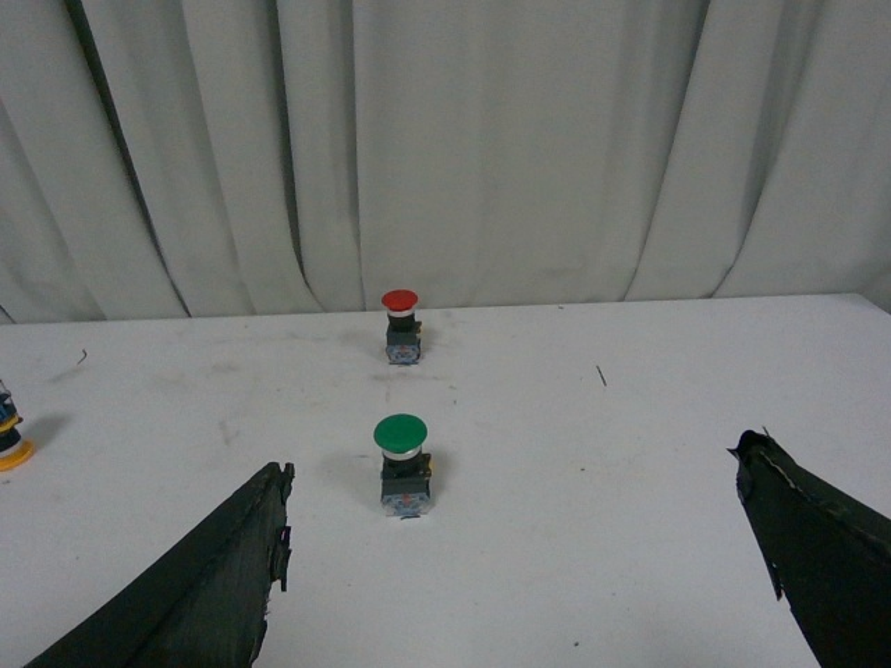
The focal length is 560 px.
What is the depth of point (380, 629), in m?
0.348
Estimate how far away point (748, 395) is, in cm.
54.8
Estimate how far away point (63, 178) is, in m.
0.590
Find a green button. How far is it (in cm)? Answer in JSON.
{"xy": [400, 432], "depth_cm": 39.9}
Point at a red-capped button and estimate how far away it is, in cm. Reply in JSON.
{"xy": [397, 299], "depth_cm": 58.2}
